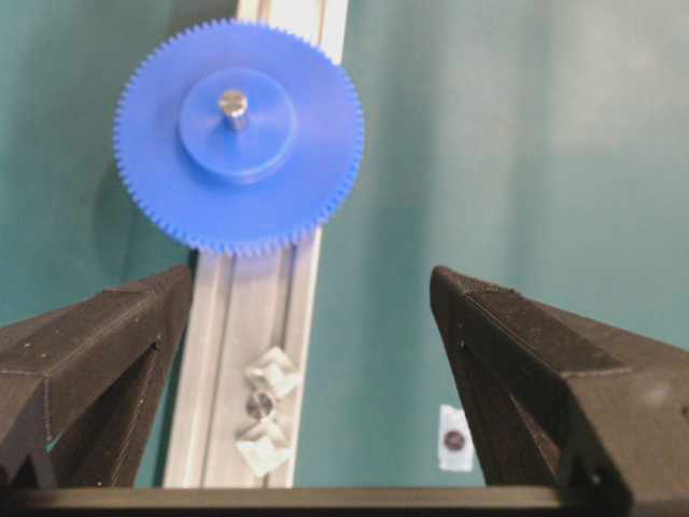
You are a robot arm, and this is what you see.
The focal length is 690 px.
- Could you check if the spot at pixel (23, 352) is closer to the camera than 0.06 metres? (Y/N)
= N
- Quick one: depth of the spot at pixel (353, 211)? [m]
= 0.359
